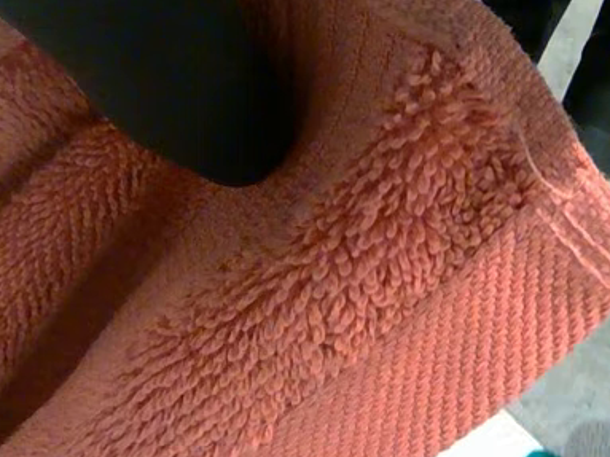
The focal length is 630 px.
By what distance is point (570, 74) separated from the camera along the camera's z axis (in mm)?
496

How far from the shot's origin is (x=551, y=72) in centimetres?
50.2

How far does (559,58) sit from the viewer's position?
496mm

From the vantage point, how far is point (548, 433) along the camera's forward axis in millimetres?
573
